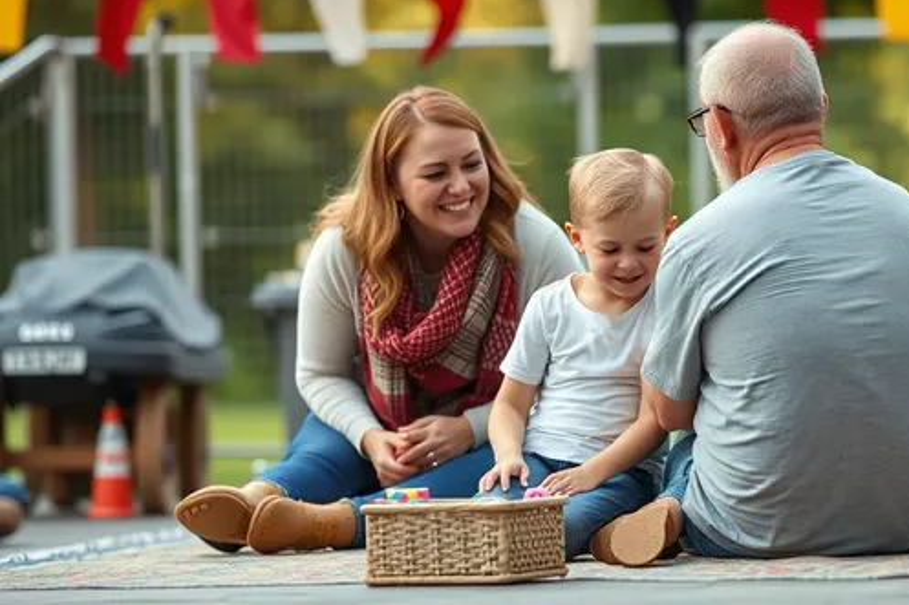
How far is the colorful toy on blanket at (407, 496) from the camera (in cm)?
1003.1
